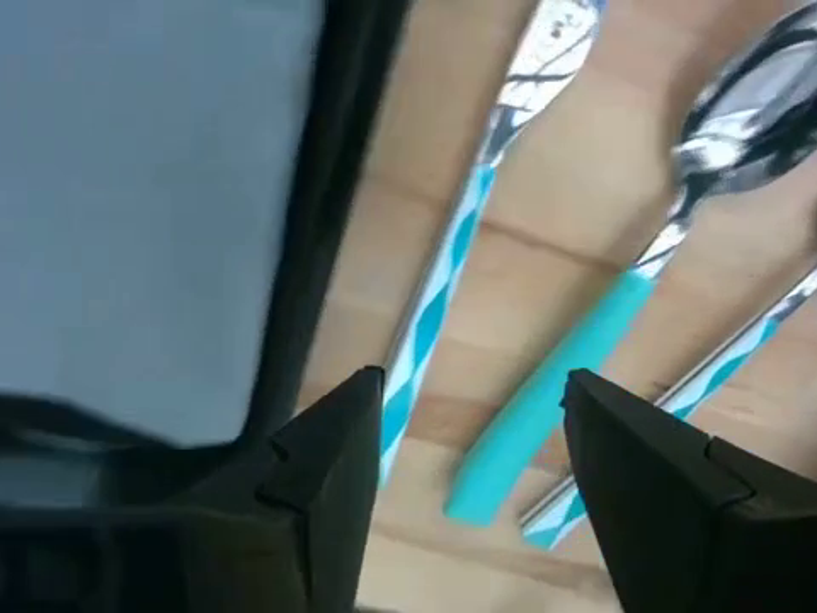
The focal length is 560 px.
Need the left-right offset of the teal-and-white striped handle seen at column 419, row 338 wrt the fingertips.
Left by 0.6 inches.
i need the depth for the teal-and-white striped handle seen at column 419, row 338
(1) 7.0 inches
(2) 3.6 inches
1
